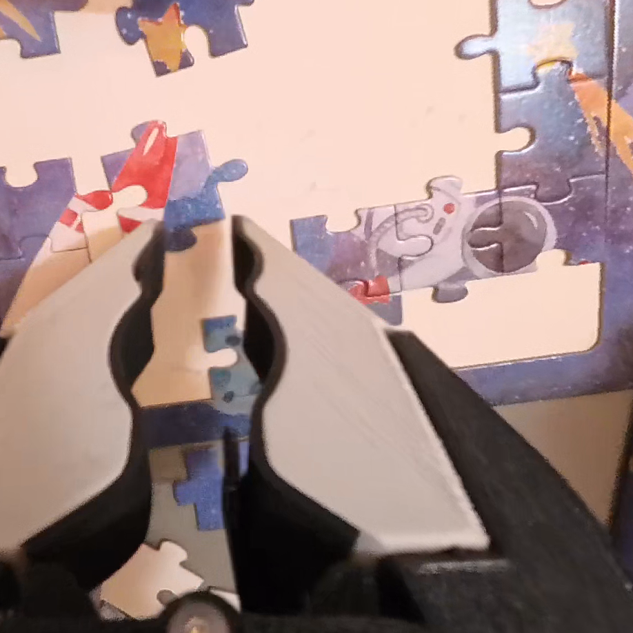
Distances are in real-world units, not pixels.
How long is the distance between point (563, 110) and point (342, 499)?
0.148 meters

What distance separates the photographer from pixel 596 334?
0.200 metres

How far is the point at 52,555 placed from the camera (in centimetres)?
6.1

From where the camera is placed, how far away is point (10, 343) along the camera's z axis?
8.4cm

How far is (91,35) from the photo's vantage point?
14.1 centimetres

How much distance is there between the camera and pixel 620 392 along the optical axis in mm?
208

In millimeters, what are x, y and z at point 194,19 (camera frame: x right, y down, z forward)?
(-35, -83, 145)

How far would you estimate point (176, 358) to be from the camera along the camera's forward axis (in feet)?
0.569

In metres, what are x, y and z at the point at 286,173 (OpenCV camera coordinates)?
(-0.011, -0.044, 0.164)

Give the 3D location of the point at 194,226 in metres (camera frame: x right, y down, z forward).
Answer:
(-0.039, -0.028, 0.162)

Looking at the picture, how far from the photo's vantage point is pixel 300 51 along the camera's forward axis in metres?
0.155

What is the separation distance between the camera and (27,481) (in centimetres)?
6.5

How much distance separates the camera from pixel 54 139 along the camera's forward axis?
0.481 feet
